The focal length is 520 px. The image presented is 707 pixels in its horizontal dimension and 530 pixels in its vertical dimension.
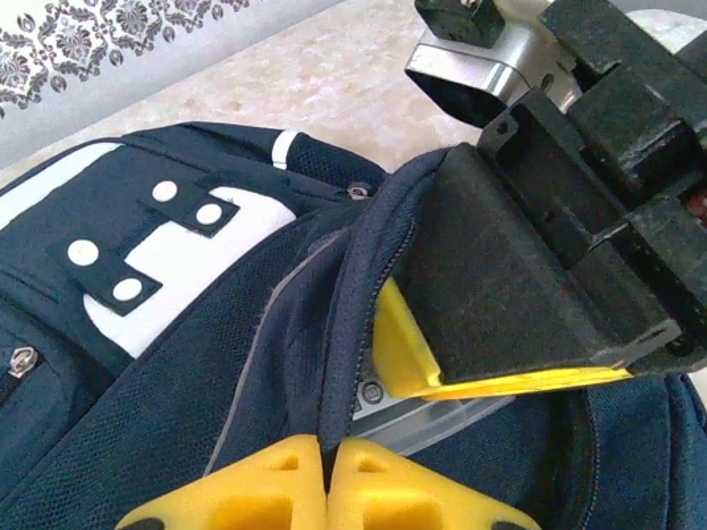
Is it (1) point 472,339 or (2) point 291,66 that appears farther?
(2) point 291,66

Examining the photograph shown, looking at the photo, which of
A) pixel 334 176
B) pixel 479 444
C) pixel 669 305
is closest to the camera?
pixel 669 305

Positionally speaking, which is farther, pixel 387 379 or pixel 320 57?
pixel 320 57

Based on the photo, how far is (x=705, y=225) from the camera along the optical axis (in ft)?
0.32

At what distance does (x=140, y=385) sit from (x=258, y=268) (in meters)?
0.07

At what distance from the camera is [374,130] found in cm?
46.4

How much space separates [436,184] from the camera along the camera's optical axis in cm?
13.1

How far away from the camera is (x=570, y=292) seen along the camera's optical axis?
0.11 m

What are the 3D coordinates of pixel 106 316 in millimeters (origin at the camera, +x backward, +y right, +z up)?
(-241, -118, -25)

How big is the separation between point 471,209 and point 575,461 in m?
0.11

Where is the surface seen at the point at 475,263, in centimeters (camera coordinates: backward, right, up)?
(-12.1, 2.8, 0.0)

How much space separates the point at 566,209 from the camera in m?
0.12

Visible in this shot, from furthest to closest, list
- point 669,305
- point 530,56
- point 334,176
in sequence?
point 334,176, point 530,56, point 669,305

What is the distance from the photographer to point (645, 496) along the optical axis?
179 mm

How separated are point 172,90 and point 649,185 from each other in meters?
0.51

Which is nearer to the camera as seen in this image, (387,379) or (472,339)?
(472,339)

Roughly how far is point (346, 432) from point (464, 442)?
119 mm

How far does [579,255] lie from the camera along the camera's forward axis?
0.366 feet

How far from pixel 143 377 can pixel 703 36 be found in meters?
0.21

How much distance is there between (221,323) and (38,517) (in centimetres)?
9.9

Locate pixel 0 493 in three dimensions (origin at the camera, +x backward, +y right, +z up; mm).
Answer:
(-198, -143, -92)

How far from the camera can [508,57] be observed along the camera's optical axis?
14.7 centimetres

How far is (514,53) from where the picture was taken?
14.6cm
